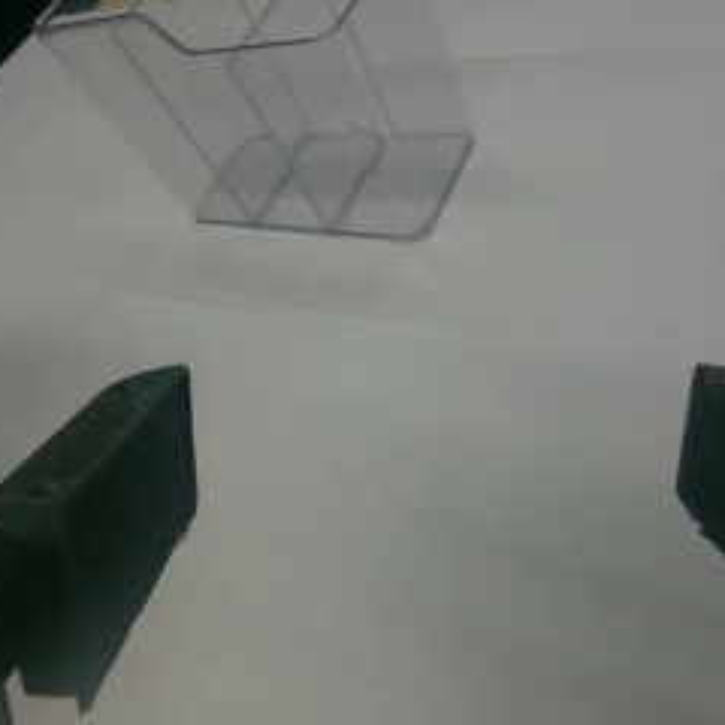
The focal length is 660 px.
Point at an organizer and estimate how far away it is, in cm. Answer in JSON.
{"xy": [282, 101], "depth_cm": 20.7}
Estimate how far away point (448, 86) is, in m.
0.24
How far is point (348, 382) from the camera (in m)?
0.22
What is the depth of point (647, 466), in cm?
17.1
